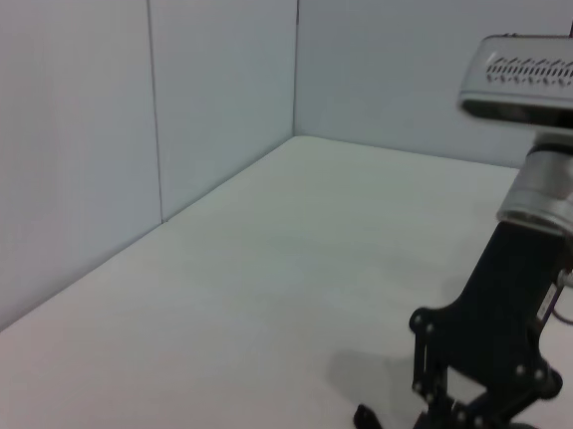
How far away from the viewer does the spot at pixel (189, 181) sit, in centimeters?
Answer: 75.9 centimeters
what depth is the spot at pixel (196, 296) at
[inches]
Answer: 23.1 inches
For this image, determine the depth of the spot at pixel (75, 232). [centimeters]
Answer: 59.0 centimeters
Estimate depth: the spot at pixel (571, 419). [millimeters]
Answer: 458 millimeters
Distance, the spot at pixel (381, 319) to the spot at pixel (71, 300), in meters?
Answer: 0.290 meters
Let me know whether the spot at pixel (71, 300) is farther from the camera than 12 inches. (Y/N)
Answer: Y
